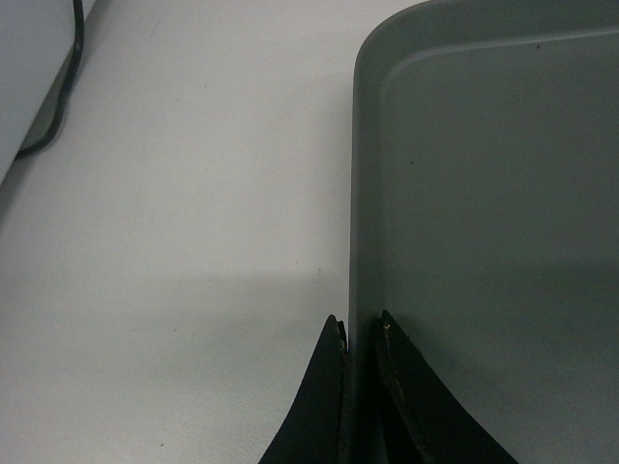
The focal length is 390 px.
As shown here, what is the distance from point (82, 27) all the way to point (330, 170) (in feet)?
0.576

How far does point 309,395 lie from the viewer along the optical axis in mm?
71

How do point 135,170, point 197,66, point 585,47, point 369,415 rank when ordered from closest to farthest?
point 369,415, point 585,47, point 135,170, point 197,66

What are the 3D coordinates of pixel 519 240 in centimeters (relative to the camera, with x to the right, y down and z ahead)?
(5.8, 0.0, 11.1)

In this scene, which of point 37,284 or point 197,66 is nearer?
point 37,284

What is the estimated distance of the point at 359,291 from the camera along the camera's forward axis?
0.334 ft

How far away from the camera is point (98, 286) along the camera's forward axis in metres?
0.144

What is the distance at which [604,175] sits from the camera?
11.6 cm

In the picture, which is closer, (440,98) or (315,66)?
(440,98)

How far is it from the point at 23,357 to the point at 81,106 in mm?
130

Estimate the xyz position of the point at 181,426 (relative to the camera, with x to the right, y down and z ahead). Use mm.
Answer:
(-39, 55, 113)

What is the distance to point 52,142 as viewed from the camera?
19.1 cm

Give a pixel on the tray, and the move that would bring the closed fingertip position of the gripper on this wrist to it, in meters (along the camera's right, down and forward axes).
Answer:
[484,192], offset (0.044, -0.037, 0.022)

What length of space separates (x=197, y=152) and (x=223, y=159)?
0.049 feet

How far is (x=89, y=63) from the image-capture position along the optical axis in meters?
0.215

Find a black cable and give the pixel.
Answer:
(73, 59)

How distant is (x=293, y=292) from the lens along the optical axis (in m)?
0.123

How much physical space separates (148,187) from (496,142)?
13.5 cm

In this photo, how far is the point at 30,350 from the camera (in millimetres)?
134
